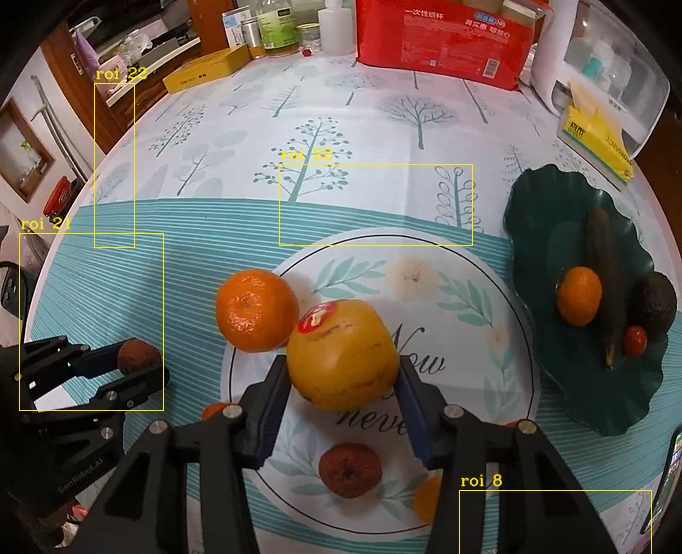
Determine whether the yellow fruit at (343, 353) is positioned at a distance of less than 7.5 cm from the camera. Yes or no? No.
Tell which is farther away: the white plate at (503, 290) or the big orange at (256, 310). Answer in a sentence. The more distant is the white plate.
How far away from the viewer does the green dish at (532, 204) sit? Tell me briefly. 15.8 cm, roughly.
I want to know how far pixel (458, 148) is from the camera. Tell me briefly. 20.6 cm.
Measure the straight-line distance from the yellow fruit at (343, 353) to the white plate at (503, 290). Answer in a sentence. My estimate is 12.6 cm.
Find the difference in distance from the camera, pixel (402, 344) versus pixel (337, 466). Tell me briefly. Approximately 4.4 cm.
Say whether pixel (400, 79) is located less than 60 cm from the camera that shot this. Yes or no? Yes.
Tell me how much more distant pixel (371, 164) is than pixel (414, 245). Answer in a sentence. Depth difference is 3.1 cm.
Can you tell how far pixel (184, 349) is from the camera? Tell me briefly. Roughly 15.0 cm from the viewpoint.
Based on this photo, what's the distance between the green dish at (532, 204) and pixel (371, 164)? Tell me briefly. Approximately 13.9 cm.
